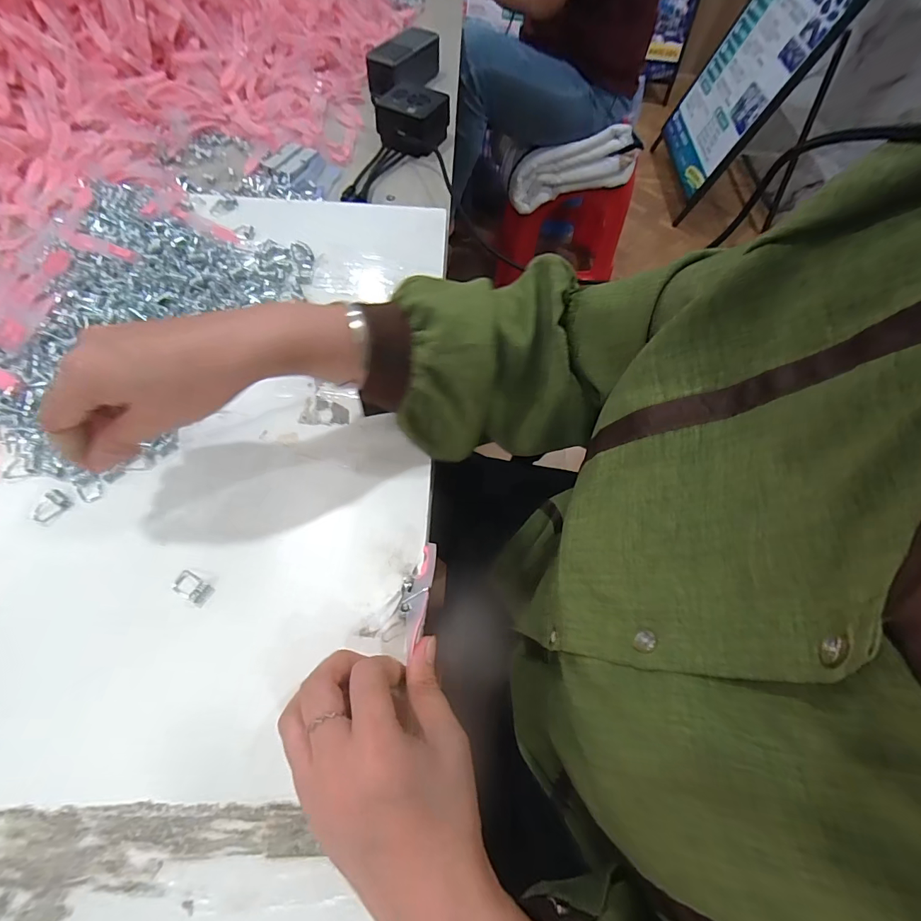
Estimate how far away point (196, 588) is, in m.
0.282
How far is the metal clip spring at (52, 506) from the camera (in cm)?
30.7
